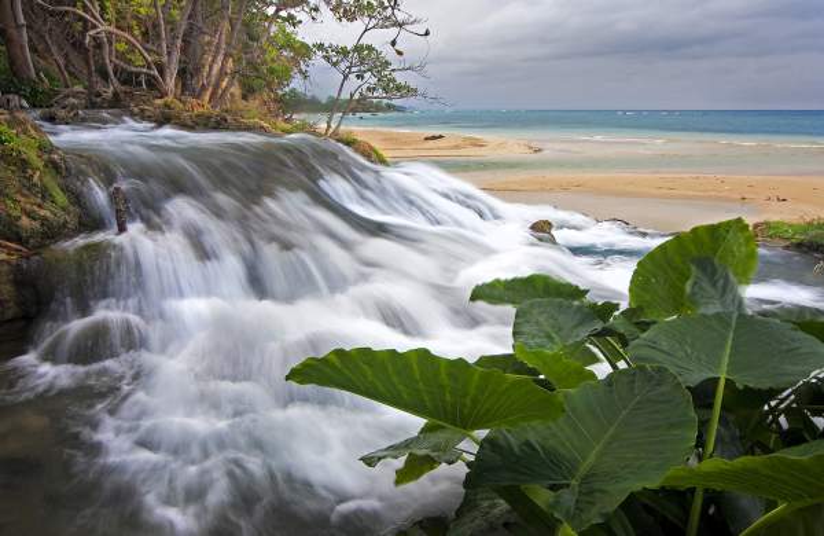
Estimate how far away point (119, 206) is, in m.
4.371
